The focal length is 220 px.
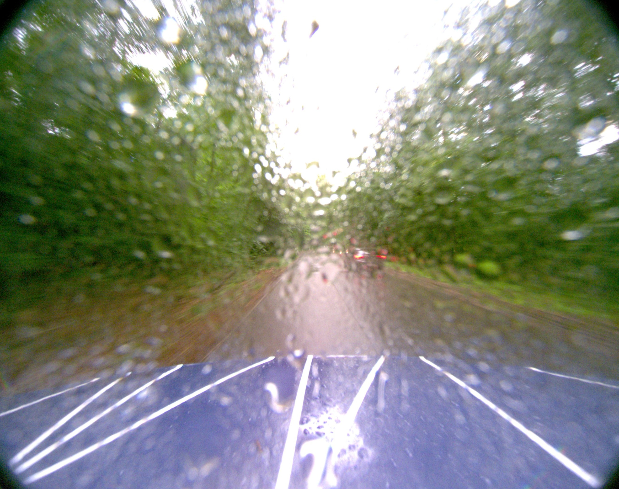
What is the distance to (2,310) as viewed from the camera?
10.6ft

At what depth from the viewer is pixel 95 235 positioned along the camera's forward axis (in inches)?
254

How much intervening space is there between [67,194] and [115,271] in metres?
2.90

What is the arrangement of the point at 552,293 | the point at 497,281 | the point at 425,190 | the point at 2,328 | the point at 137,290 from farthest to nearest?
the point at 425,190 → the point at 497,281 → the point at 552,293 → the point at 137,290 → the point at 2,328

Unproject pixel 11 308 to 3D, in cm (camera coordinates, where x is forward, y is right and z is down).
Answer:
(335, -460, 95)

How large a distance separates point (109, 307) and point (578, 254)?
36.8 feet

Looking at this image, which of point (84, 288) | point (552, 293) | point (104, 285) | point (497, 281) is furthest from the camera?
point (497, 281)

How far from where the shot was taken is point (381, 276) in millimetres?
11750

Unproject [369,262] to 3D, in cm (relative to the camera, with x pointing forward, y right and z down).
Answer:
(1084, 295, 79)

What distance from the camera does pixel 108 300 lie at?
465cm

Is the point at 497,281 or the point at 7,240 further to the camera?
the point at 497,281

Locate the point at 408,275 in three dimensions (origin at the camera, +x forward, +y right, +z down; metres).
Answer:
(12.03, 5.39, 1.57)

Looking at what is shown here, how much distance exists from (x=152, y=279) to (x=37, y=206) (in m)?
3.06

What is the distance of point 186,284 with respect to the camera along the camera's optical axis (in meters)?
7.89

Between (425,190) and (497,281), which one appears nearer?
(497,281)

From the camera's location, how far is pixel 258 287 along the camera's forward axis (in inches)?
341

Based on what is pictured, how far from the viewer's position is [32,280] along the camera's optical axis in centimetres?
399

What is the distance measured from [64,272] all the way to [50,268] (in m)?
0.24

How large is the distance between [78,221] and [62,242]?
69cm

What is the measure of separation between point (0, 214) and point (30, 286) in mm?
2343

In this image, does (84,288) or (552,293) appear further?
(552,293)

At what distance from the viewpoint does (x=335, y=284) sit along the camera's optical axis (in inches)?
377

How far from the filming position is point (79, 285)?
15.0ft
